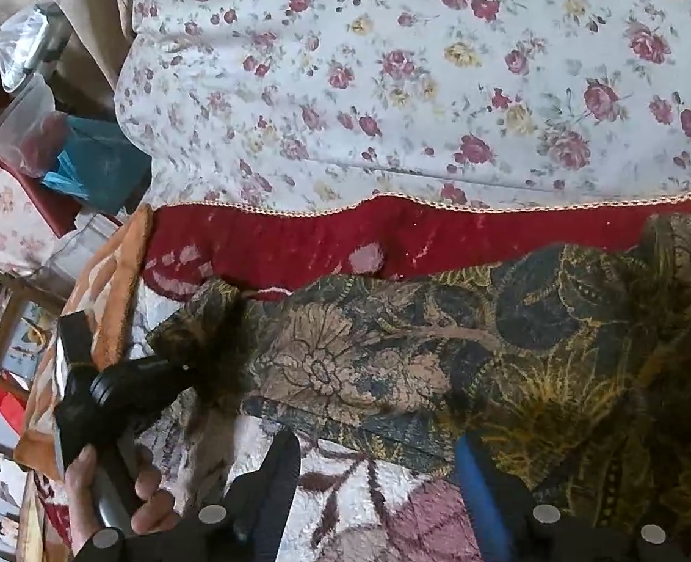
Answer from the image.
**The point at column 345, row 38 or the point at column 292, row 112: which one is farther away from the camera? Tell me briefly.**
The point at column 292, row 112 is deeper.

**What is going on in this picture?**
A hand holds a black gripper device at one end of a dark patterned cloth laid over colorful bedding, with another gripper's black jaws at the bottom edge.

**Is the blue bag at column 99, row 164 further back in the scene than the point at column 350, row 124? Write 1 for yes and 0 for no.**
1

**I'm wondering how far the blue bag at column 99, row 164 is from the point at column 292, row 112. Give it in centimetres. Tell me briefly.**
Roughly 64.9 centimeters in a straight line.

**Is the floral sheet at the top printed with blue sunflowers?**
No, mostly pink and red roses.

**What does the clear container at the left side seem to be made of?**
Clear plastic.

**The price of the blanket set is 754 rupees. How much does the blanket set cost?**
The blanket set costs 754 rupees.

